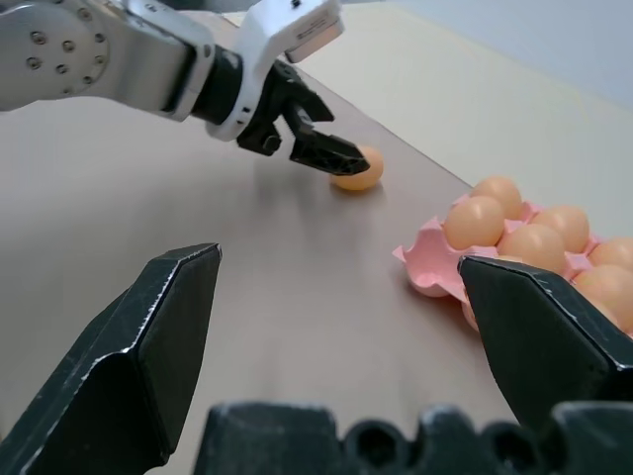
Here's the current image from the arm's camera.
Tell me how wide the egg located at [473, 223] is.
about 0.042m
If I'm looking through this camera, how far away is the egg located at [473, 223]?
about 0.276m
